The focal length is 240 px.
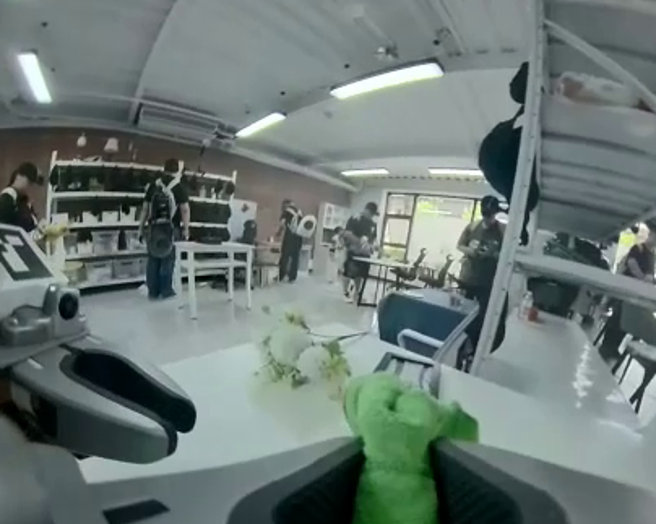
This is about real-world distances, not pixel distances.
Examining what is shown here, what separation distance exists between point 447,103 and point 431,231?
100.37 inches

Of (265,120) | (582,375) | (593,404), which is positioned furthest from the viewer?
(265,120)

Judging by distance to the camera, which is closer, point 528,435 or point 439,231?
point 528,435

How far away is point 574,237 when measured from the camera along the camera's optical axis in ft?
2.926

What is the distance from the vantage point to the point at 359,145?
14.990ft

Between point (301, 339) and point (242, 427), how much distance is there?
0.473ft

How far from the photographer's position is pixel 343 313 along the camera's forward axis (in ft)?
10.761

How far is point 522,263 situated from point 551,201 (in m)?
1.028

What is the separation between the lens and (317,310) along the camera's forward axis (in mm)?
3322

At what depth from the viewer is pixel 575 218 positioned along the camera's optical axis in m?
1.032

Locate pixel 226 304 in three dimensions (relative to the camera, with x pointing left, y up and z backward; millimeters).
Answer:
(1350, -510, -3266)

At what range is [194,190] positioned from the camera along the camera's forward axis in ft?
13.934

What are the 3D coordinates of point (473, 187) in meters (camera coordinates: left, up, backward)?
(-2.740, 1.616, -4.268)

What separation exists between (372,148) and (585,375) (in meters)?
4.796

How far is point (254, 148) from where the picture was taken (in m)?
4.993

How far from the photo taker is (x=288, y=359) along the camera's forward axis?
0.345 m

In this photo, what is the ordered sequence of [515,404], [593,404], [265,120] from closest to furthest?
[515,404]
[593,404]
[265,120]

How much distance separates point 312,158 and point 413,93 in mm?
3124

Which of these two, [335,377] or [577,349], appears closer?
[335,377]

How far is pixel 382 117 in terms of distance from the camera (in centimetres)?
343.6

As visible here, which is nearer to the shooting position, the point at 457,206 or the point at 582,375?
the point at 582,375

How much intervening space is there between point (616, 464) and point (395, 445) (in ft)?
1.268

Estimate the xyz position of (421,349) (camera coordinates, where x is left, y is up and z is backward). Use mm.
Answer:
(-448, -429, -1081)
